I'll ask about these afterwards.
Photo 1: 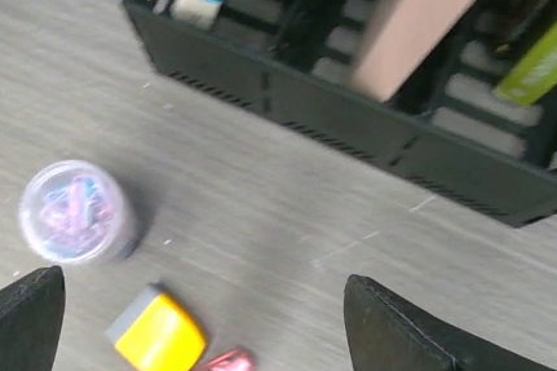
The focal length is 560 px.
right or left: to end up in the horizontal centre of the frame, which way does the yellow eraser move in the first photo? right
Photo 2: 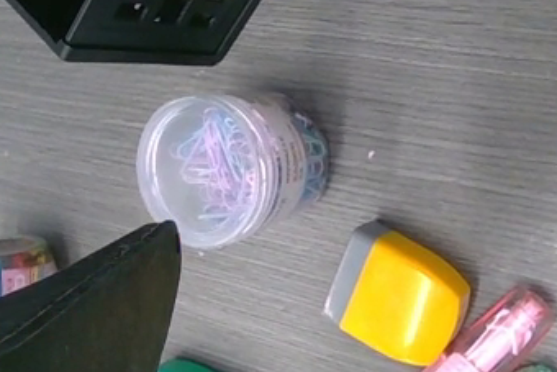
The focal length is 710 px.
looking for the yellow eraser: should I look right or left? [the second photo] right
